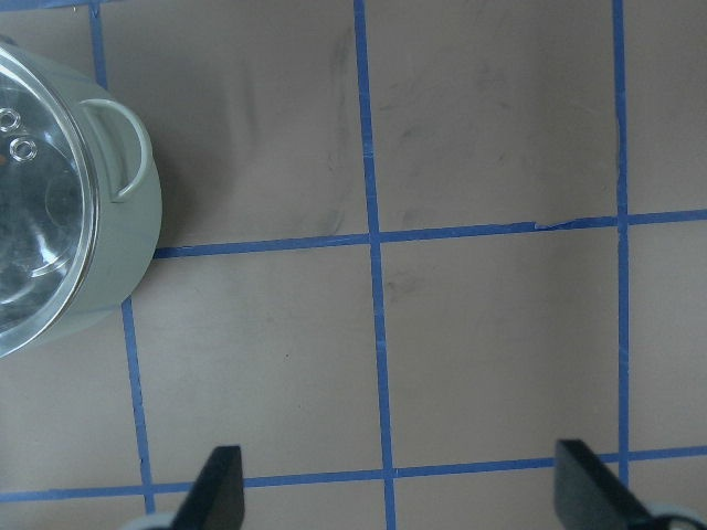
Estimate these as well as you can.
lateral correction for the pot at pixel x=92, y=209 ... left
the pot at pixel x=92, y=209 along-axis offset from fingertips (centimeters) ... 20.7
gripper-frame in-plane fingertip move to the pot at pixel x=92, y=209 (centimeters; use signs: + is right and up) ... [-19.8, 7.9]
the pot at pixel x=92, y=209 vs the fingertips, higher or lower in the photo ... higher
